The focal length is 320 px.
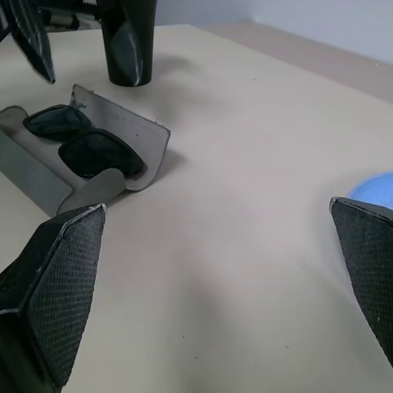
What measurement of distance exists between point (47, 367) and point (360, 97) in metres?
0.493

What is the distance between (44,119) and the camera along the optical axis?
0.292 m

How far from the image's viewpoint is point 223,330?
16.7 cm

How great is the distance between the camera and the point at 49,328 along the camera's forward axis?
62 millimetres

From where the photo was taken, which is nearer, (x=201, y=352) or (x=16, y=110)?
(x=201, y=352)

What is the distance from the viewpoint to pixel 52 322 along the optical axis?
0.063 m

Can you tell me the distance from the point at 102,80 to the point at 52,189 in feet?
0.838

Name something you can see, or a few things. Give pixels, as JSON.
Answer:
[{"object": "black cup", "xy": [145, 34]}]

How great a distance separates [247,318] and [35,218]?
0.158m

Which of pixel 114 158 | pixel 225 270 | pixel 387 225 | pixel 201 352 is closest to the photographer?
pixel 387 225

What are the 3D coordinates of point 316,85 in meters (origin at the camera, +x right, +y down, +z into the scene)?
(0.176, -0.163, 0.477)

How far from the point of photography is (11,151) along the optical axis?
0.249 metres

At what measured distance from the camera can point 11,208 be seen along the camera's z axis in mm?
231

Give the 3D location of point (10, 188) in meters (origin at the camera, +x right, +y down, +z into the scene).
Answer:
(-0.147, -0.006, 0.248)

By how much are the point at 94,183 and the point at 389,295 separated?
0.634 ft

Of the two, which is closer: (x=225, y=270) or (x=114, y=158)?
(x=225, y=270)

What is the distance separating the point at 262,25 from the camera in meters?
0.795

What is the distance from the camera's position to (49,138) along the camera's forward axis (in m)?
0.294
